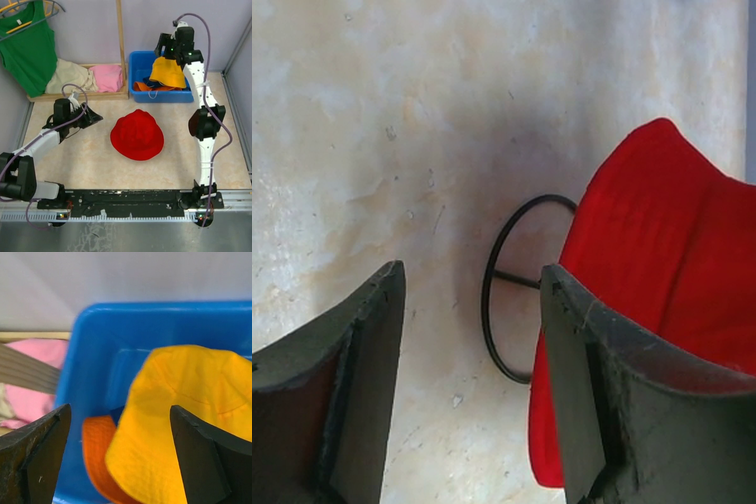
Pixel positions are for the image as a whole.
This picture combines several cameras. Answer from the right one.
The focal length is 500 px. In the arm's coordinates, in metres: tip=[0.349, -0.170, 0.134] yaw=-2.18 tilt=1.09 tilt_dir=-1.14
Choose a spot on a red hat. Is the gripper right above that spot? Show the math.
Red hat: at (717, 288)
Going straight down, the gripper lands at: (301, 253)
Offset right in the image ~ 0.108 m
Offset up in the image ~ -0.011 m
Image right, in the arm's axes = (cos(yaw), sin(yaw)) = (cos(-2.18), sin(-2.18)) = (-0.572, -0.820)
Image up, in the arm's axes = (-sin(yaw), cos(yaw)) = (0.820, -0.572)
Move = offset right * image right + offset up * image up = 0.108 * (-0.572, -0.820) + (-0.011) * (0.820, -0.572) = (-0.071, -0.082) m
Goal = tip + move = (0.349, -0.170) + (-0.071, -0.082) = (0.278, -0.252) m
Distance to move = sqrt((-0.071)**2 + (-0.082)**2) = 0.108 m
Lined up (within 0.02 m)? 0.108 >= 0.02, so no
